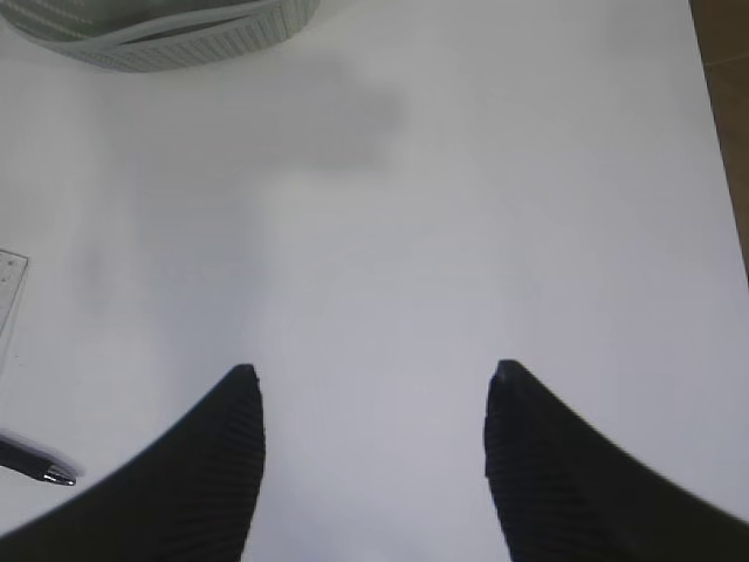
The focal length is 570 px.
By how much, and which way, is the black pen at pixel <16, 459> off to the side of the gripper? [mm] left by 198
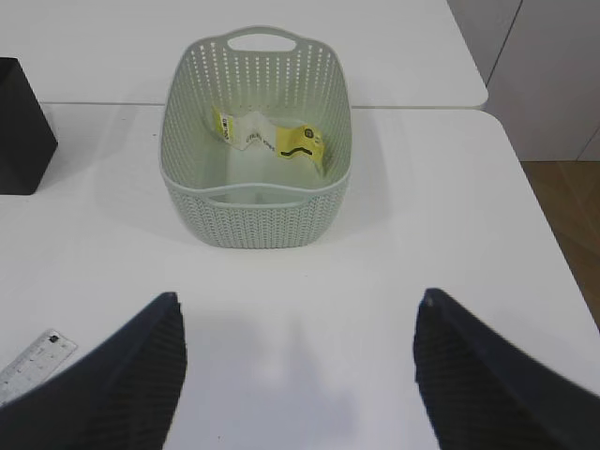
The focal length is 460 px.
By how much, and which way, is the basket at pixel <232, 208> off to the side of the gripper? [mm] left by 46
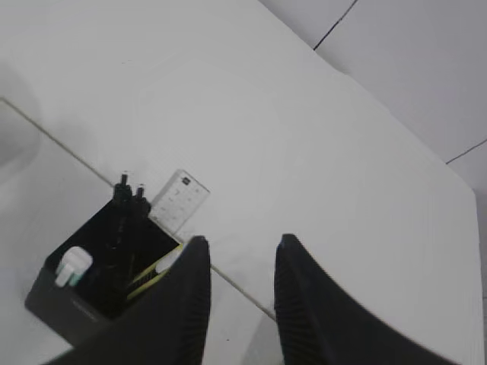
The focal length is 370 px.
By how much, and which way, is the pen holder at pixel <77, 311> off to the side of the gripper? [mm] left by 109
